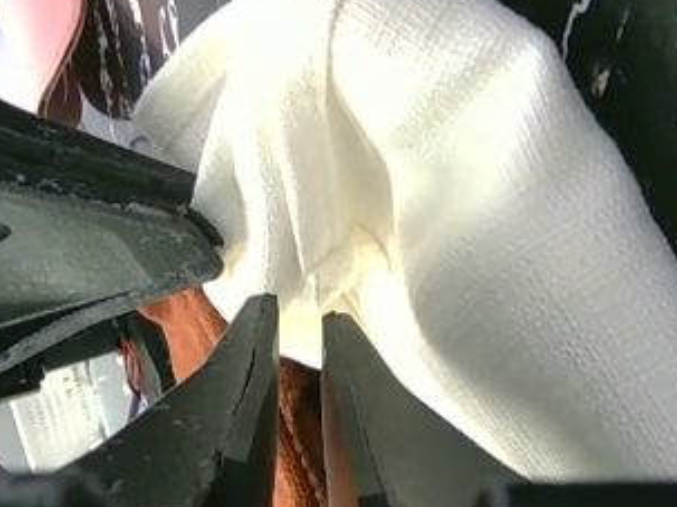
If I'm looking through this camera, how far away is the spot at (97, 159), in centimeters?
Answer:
Estimated at 14.5cm.
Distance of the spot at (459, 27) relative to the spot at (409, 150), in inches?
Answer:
About 0.8in.
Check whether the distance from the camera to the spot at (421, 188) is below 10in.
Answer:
Yes.
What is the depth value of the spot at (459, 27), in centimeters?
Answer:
I'd estimate 12.7cm.
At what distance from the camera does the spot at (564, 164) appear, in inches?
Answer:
That's 4.8in.
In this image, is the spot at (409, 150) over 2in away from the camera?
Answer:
Yes.
